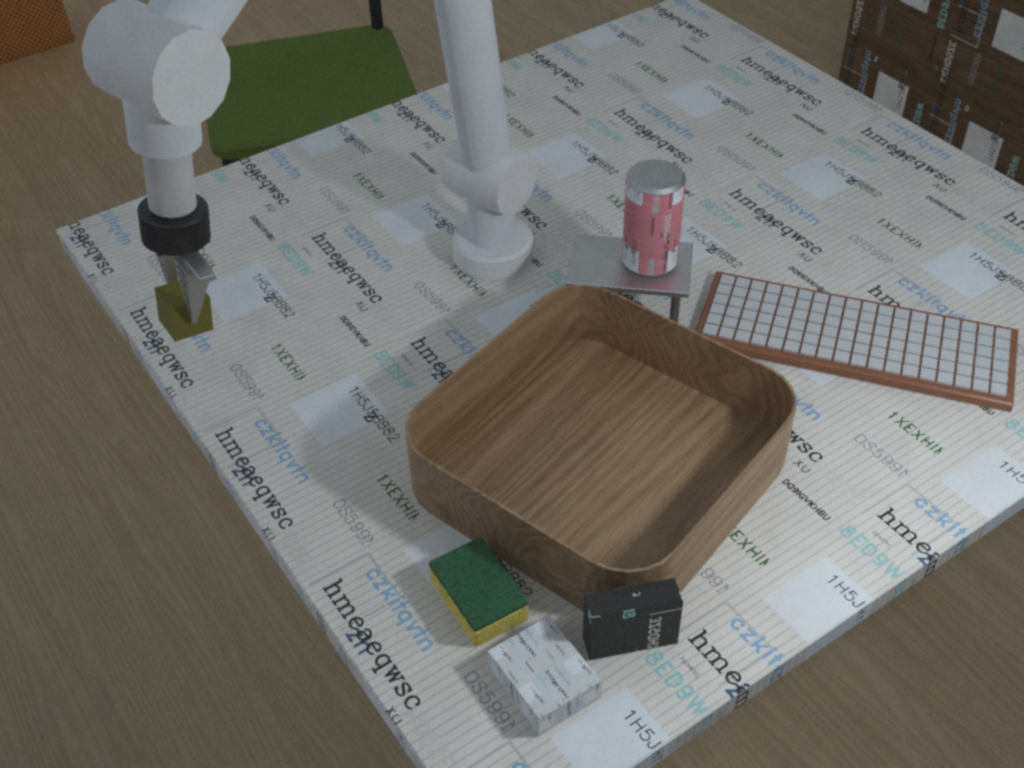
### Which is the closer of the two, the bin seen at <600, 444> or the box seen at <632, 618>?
the box

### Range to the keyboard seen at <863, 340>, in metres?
1.36 meters

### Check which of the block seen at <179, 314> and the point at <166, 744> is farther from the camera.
the point at <166, 744>

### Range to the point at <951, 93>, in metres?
2.92 meters

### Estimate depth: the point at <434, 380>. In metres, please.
1.36 meters

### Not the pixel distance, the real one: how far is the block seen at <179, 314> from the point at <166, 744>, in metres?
1.11 meters

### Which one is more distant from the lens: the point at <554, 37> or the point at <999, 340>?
the point at <554, 37>

